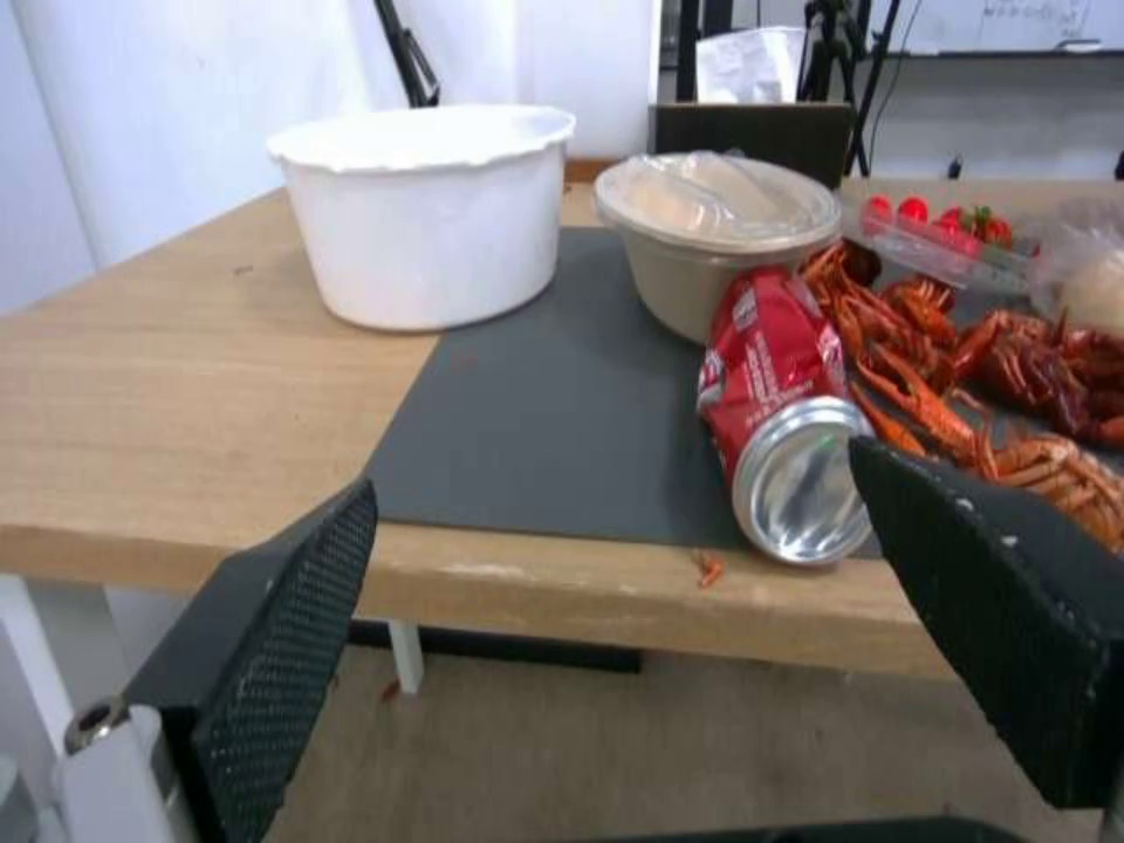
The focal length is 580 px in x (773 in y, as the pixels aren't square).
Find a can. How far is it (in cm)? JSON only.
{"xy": [781, 409], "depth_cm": 20.3}
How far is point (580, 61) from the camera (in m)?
0.710
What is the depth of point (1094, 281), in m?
0.335
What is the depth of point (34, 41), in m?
0.806
